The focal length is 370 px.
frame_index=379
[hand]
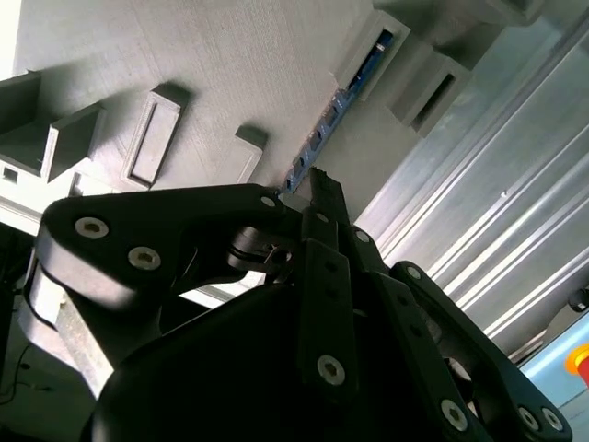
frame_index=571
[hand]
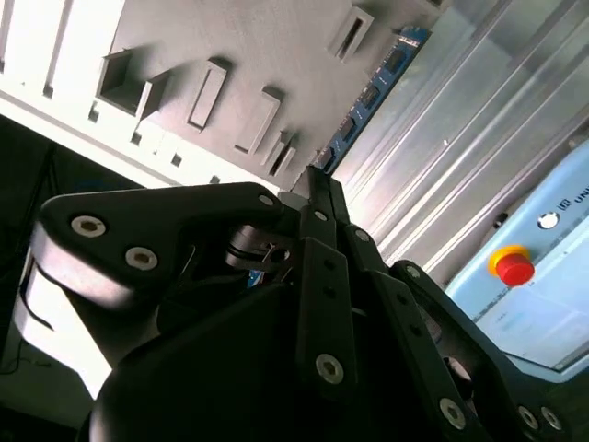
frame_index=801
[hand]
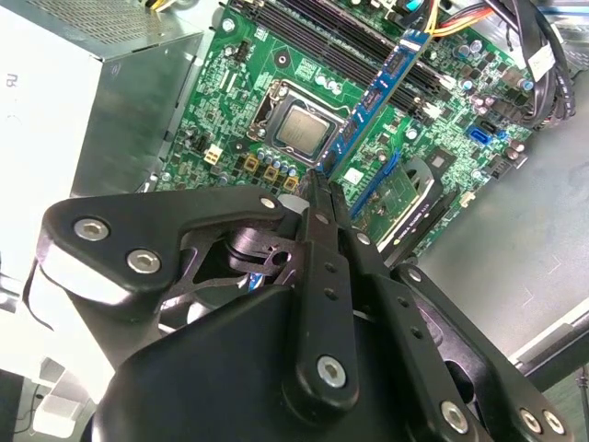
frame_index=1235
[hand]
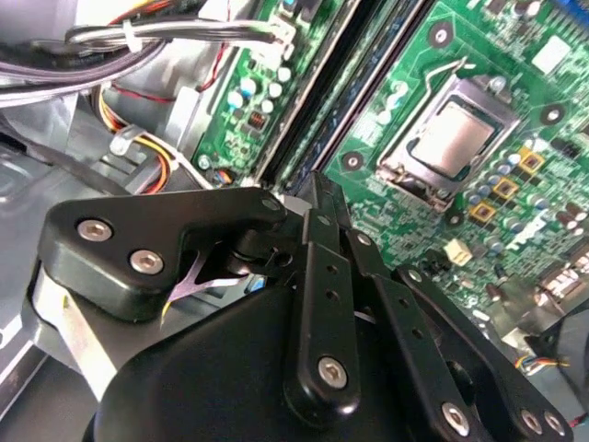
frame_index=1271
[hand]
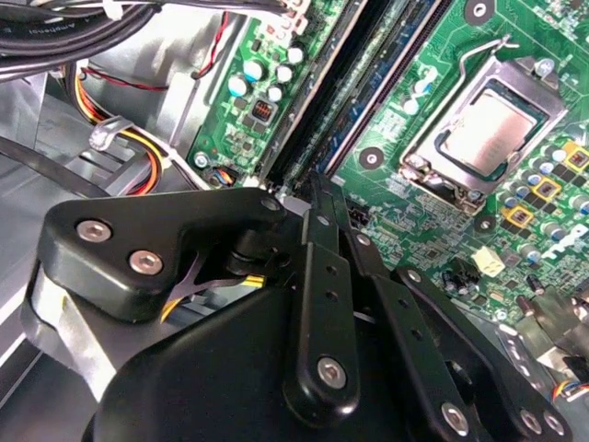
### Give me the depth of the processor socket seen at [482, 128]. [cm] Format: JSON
{"value_cm": 16.5}

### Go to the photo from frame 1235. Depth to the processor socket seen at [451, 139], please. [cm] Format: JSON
{"value_cm": 19.3}

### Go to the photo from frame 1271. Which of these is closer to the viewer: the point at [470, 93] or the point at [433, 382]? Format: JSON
{"value": "point at [433, 382]"}

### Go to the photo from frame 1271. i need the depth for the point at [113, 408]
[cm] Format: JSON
{"value_cm": 5.2}

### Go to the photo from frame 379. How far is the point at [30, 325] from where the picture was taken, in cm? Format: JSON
{"value_cm": 8.4}

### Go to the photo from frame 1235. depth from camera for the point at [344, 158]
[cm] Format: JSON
{"value_cm": 20.7}

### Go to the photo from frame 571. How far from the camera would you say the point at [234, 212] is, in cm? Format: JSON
{"value_cm": 10.3}

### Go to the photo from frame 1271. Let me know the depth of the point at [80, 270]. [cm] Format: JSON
{"value_cm": 6.9}

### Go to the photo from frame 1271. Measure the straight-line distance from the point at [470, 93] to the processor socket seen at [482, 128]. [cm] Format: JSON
{"value_cm": 1.8}

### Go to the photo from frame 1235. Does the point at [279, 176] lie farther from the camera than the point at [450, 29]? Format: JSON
{"value": true}

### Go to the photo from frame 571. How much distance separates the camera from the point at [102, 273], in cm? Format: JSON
{"value_cm": 6.8}

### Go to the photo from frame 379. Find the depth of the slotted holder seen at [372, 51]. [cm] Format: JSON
{"value_cm": 15.9}

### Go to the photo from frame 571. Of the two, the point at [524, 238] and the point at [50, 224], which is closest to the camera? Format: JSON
{"value": "point at [50, 224]"}

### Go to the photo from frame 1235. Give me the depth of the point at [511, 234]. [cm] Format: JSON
{"value_cm": 22.8}

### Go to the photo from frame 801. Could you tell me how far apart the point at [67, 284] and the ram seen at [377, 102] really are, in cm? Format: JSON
{"value_cm": 15.1}

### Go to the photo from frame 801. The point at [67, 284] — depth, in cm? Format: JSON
{"value_cm": 7.1}

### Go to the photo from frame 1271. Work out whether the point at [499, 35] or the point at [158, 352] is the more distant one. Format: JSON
{"value": "point at [499, 35]"}

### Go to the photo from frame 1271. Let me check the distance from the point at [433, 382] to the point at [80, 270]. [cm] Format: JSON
{"value_cm": 7.3}

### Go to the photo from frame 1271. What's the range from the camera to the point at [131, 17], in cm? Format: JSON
{"value_cm": 11.4}

